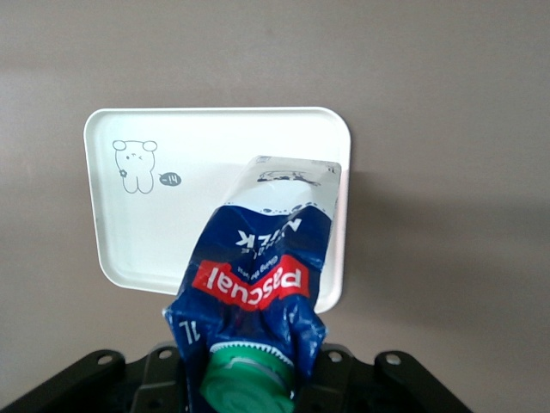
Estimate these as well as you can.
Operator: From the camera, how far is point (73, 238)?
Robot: 17.3 inches
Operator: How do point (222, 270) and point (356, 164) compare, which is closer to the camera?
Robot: point (222, 270)
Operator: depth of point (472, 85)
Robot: 11.6 inches
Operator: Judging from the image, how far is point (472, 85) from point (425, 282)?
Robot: 7.6 inches
